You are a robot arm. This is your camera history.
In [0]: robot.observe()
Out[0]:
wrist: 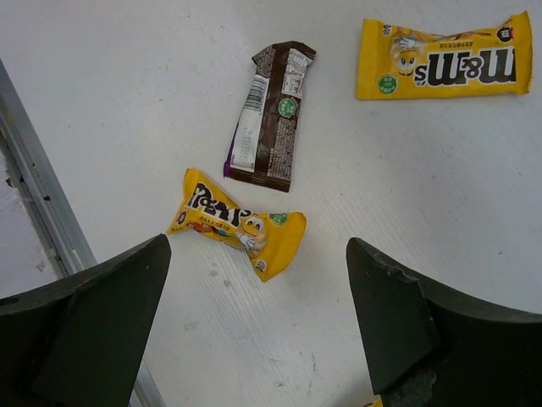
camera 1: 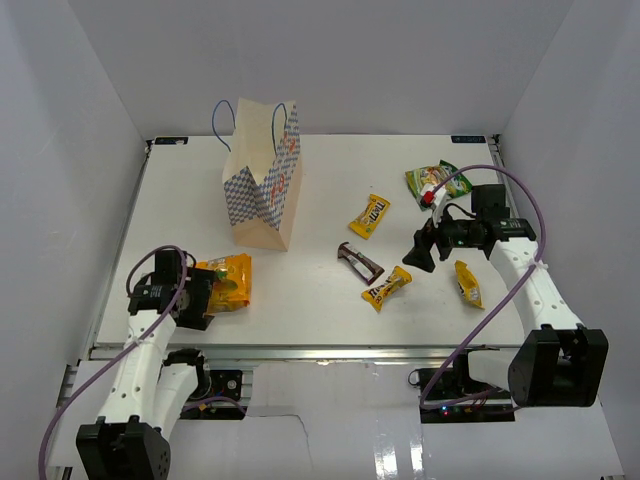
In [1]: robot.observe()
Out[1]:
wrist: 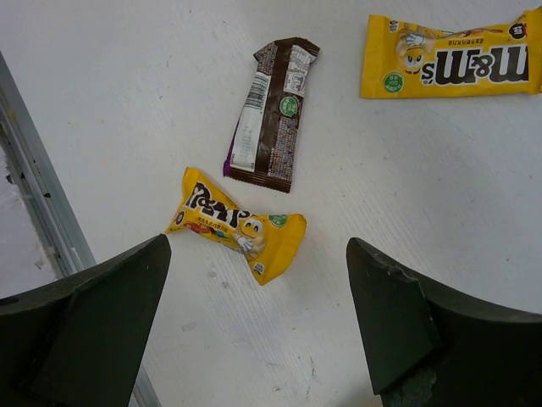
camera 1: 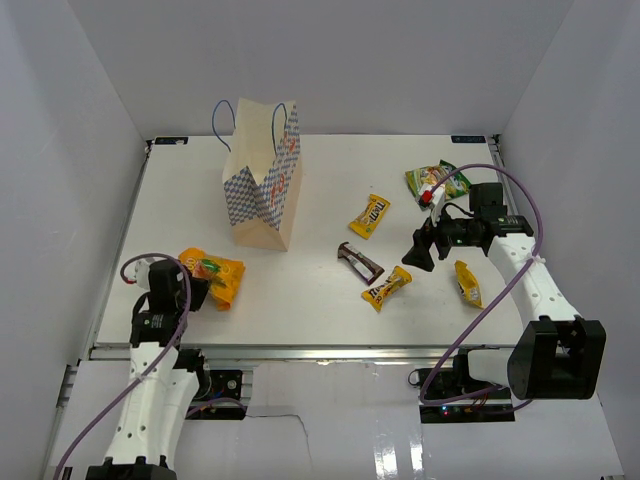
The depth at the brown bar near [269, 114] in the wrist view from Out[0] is 11 inches.
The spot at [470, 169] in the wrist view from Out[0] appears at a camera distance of 11 inches.
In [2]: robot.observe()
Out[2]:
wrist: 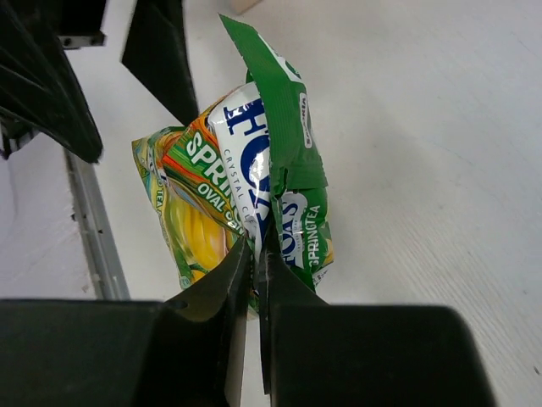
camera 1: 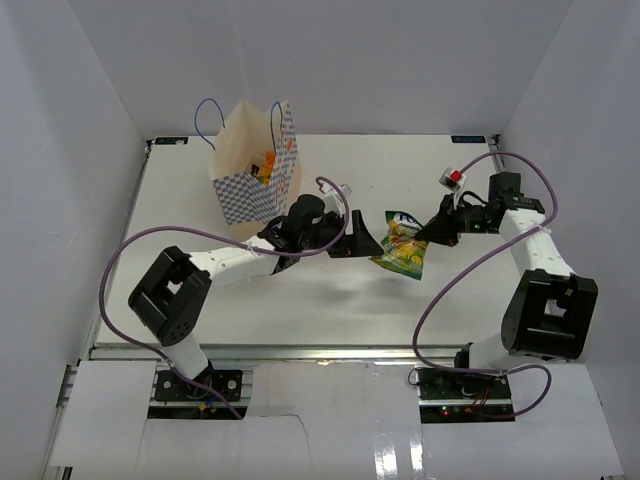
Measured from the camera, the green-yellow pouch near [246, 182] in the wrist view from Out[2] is 5 inches away.
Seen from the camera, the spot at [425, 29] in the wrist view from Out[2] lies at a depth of 12 inches.
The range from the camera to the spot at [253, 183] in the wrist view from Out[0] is 12 inches.
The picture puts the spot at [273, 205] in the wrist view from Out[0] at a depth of 12 inches.
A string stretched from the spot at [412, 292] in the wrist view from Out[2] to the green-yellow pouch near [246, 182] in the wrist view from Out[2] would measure 8 inches.
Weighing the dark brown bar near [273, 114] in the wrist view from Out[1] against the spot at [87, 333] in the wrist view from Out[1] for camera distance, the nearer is the spot at [87, 333] in the wrist view from Out[1].
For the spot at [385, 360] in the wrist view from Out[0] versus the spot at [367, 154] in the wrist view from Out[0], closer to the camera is the spot at [385, 360] in the wrist view from Out[0].
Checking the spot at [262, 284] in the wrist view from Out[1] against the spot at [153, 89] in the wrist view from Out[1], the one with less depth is the spot at [262, 284] in the wrist view from Out[1].
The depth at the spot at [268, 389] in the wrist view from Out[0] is 11 inches.
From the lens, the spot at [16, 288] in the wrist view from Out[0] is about 13 inches away.
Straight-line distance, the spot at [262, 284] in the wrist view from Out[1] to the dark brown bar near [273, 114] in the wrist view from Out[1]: 5 inches.
